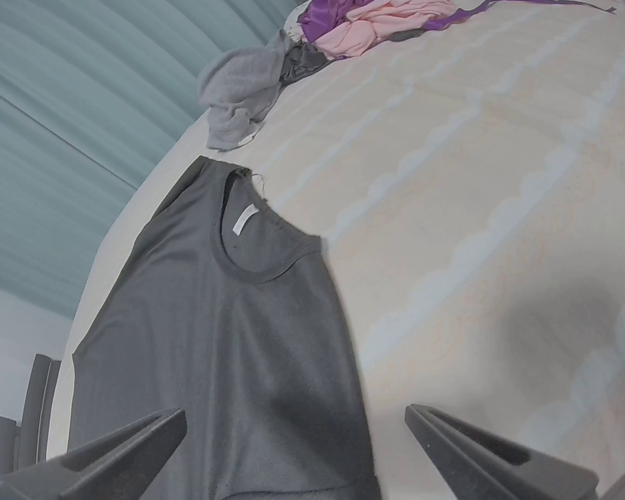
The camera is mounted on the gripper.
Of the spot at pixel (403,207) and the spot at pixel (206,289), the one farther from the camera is the spot at pixel (206,289).
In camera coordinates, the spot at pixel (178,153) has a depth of 76.5 cm.
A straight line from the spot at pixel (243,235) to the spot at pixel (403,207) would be 13.9 cm long.
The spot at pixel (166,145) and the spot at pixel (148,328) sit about 151.5 cm from each other.
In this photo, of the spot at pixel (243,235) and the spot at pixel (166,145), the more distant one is the spot at pixel (166,145).
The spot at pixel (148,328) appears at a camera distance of 23.2 cm.
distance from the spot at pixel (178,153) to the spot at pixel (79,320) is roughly 69.7 cm
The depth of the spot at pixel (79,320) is 60.1 cm.
